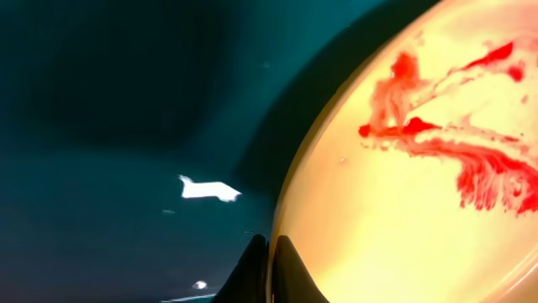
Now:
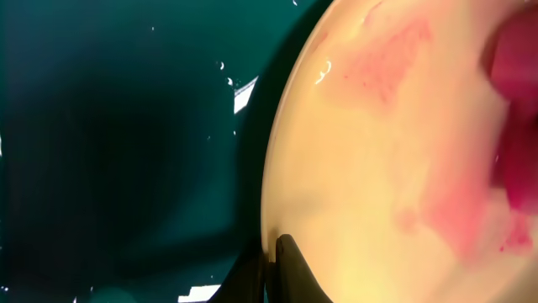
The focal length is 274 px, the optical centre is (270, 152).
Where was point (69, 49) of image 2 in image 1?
out of view
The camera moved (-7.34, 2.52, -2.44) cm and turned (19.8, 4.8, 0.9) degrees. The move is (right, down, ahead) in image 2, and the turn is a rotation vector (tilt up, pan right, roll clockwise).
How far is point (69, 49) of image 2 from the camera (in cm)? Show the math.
Match in image 1: out of view, so can't triangulate
Depth ≈ 7.6 cm
